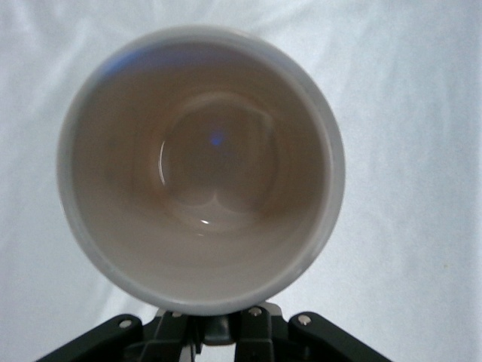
**is the white mug at x=201, y=161 over 60 mm wide**
yes

**how far away is the cloth at x=394, y=278 from the camera in this shot
Report lengths in millimeters. A rough figure will do.**
251

